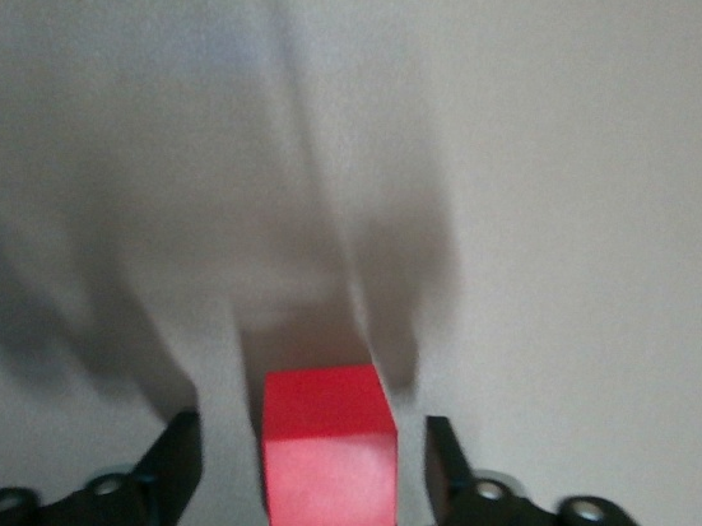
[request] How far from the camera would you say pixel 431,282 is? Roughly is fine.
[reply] That's 16 cm.
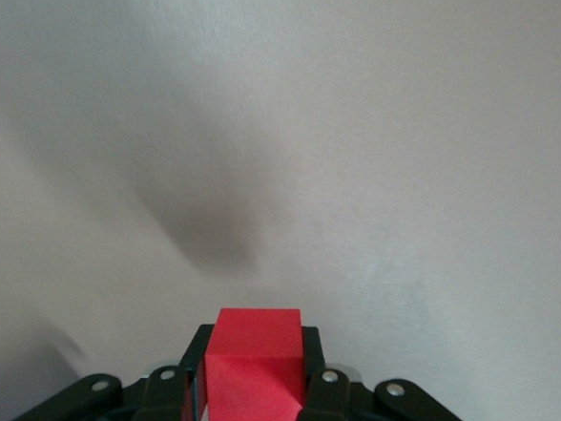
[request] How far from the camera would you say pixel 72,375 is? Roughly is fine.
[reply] That's 24 cm.
